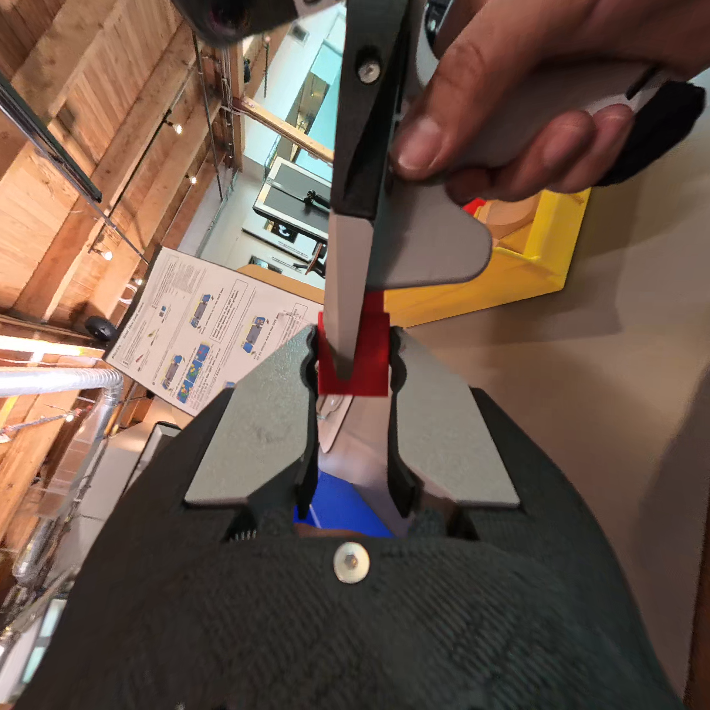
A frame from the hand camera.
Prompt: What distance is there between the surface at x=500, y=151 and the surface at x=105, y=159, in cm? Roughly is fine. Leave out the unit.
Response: 512

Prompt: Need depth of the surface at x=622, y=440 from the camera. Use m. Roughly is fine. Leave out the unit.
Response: 0.16

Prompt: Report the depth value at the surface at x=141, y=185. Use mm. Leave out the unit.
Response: 4528

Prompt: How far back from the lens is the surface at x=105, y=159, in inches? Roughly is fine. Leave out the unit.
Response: 140

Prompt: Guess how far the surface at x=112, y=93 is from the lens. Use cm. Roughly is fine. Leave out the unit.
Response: 332

